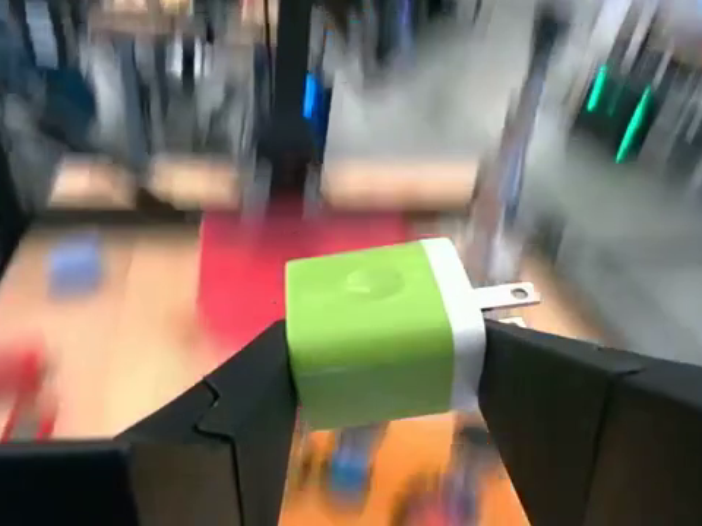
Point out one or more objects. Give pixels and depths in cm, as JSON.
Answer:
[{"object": "green-and-white plug cube", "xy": [369, 335], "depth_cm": 9.2}]

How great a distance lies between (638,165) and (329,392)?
3.96 meters

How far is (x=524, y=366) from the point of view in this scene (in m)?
0.08

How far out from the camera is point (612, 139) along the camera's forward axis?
3408 mm

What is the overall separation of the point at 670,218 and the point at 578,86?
1.31m

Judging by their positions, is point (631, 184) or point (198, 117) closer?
point (198, 117)

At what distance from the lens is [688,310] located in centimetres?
210.1

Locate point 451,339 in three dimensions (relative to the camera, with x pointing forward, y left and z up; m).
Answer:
(0.092, -0.019, -0.015)

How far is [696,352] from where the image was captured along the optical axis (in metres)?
1.89

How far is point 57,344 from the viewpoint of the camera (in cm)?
49.3

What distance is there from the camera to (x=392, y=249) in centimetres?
11.0

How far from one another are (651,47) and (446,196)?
321.5 cm

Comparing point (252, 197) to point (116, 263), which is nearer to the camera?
point (116, 263)

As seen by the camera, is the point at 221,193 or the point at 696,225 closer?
the point at 221,193

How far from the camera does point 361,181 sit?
863 mm

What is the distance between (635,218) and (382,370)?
3.12m

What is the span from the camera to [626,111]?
3327 mm

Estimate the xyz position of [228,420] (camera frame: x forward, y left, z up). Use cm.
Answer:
(6.2, 1.6, -2.1)
